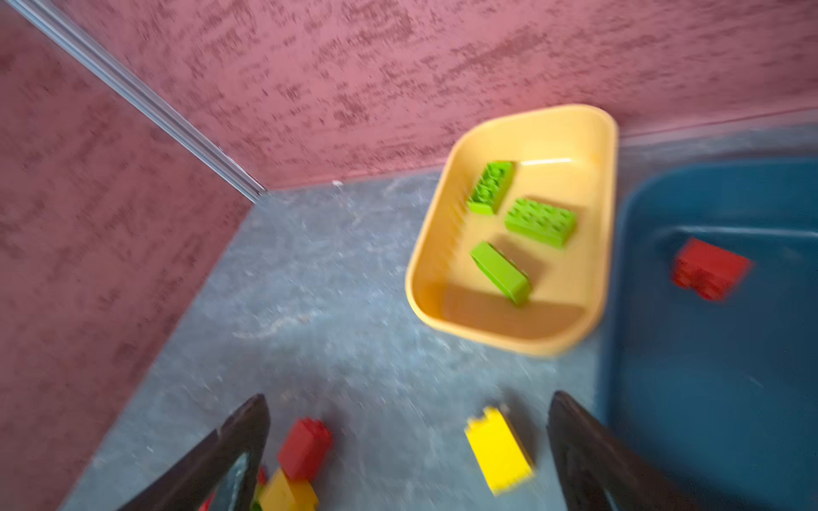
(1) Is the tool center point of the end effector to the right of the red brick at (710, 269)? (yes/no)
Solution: no
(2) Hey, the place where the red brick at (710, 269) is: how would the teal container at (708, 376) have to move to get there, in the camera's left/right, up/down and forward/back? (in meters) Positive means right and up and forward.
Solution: (0.005, 0.068, 0.003)
